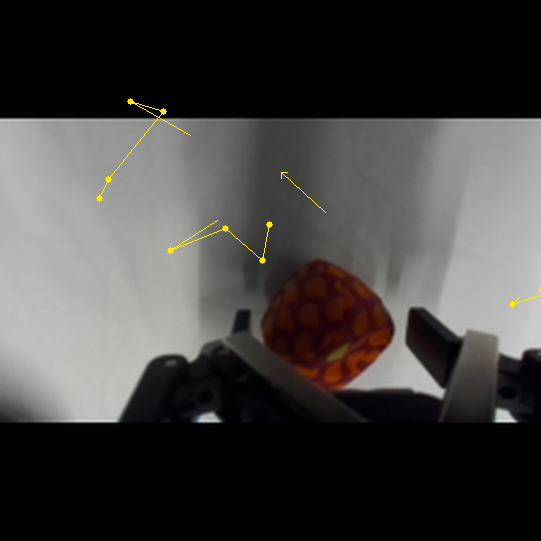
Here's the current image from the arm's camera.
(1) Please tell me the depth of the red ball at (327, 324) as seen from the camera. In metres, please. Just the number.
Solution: 0.135
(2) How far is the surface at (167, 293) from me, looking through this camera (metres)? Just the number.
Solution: 0.177
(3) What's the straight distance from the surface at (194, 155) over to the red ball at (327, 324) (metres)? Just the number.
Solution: 0.113
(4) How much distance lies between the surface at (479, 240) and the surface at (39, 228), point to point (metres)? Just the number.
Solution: 0.258
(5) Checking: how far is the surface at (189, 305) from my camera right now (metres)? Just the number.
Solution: 0.179
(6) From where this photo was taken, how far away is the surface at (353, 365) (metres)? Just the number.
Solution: 0.142
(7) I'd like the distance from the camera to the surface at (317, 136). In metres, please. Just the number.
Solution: 0.159
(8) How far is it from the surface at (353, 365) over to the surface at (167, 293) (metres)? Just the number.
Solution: 0.113
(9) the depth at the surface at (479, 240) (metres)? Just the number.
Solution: 0.180
